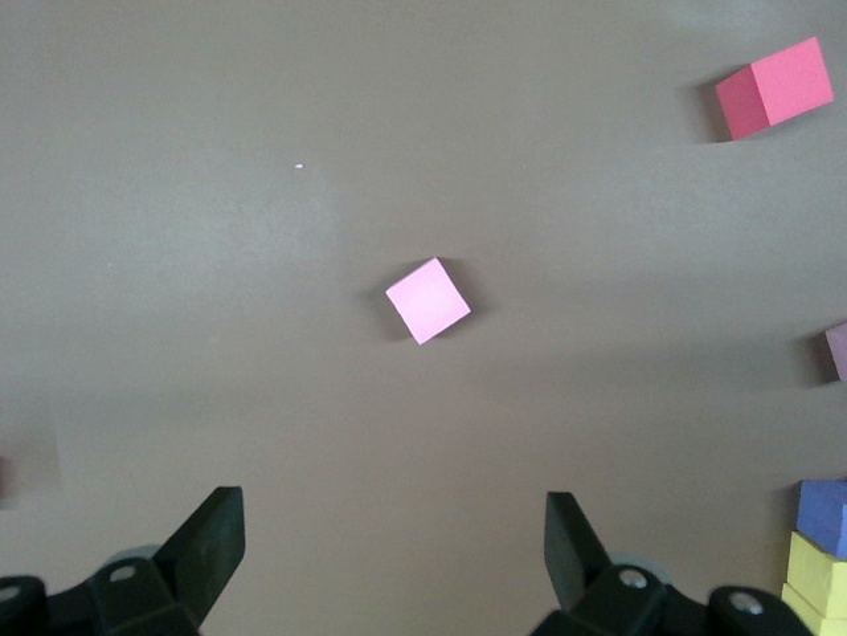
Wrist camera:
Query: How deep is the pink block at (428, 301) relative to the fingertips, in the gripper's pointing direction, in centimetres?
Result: 33.7 centimetres
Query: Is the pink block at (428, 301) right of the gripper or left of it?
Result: Right
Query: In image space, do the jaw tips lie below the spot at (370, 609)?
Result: No
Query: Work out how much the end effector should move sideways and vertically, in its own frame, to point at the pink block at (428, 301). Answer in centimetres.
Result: 1.0 centimetres to the right, then 5.4 centimetres up
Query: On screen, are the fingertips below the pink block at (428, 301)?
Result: Yes
